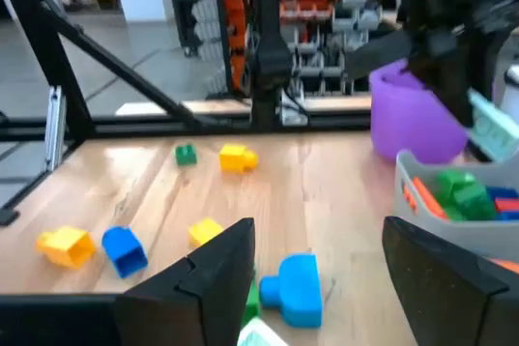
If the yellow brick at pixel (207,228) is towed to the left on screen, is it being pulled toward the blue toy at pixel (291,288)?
no
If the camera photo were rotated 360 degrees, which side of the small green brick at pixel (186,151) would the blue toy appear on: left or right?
right
